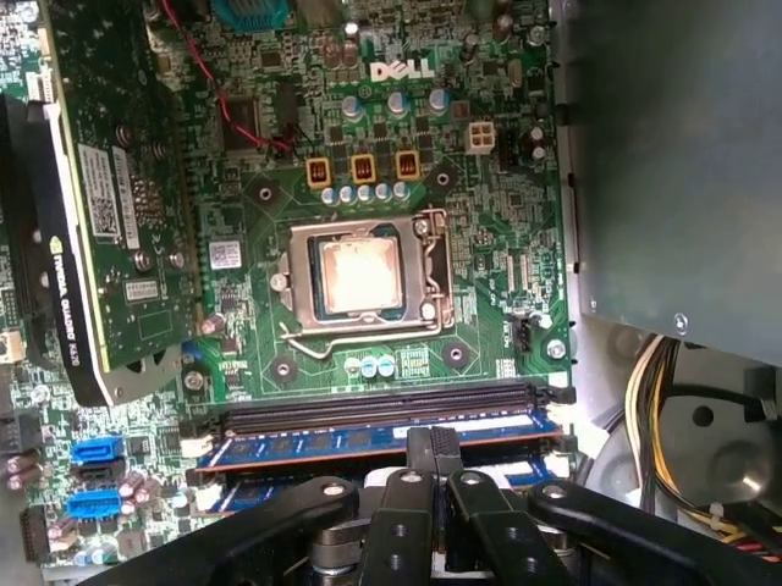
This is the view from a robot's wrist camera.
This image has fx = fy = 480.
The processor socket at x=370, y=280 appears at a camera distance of 20.1cm.
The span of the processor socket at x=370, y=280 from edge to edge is 5.2cm.
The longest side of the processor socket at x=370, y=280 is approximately 7.3cm.
